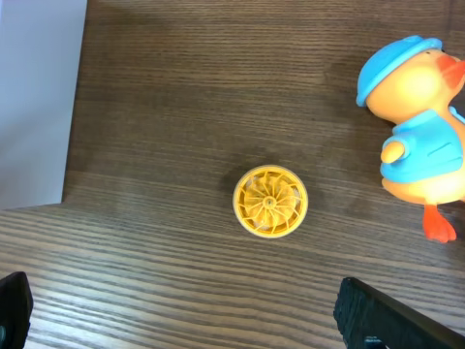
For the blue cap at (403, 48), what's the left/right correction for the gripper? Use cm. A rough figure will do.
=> 13 cm to the right.
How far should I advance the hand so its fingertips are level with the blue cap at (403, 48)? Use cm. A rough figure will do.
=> 13 cm.
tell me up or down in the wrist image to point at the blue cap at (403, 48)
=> Up.
